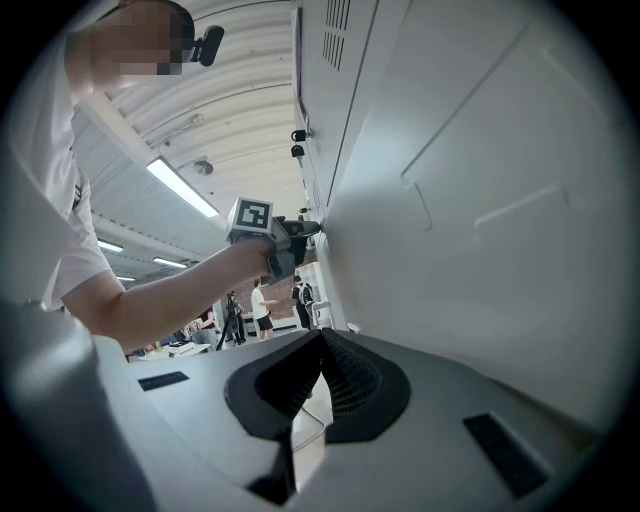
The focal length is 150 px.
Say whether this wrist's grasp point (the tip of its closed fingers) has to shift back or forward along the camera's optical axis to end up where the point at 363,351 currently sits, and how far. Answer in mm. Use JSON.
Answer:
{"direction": "back", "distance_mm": 33}

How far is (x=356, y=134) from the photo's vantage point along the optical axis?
9.0 centimetres

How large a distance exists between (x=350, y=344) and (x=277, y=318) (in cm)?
449.9

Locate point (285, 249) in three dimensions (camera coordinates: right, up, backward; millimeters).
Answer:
(-62, 10, -268)

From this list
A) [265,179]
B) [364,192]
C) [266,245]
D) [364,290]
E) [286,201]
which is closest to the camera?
[364,192]

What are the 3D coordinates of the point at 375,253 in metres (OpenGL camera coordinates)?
(0.043, 0.001, -0.113)

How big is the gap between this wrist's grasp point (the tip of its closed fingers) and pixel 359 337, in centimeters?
3.6

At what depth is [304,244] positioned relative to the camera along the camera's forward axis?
32.9 cm

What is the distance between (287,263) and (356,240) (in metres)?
0.158

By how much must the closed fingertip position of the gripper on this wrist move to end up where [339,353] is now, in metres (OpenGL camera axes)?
(0.019, -0.006, 0.025)

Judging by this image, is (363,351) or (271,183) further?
(271,183)

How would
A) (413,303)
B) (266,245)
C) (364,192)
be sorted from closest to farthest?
(413,303) < (364,192) < (266,245)

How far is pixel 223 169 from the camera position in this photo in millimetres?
1597

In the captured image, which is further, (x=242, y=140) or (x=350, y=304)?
(x=242, y=140)

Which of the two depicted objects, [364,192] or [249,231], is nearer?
[364,192]

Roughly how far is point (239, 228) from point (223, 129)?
67.92 inches

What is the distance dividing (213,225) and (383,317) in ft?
11.670

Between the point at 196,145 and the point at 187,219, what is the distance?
1.705 meters

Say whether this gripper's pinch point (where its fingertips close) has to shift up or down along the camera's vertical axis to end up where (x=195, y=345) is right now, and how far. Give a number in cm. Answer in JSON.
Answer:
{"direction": "down", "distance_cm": 110.8}

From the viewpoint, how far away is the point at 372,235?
0.108m

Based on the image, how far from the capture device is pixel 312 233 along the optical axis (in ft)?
1.053

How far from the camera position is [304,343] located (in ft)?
0.276

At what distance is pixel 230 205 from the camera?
2350mm

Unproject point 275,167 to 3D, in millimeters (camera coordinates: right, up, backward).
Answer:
(-608, 1195, -1851)

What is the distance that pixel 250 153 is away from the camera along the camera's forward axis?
4.958 feet

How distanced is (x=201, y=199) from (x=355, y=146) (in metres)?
2.147

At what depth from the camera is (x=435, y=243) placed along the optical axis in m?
0.051
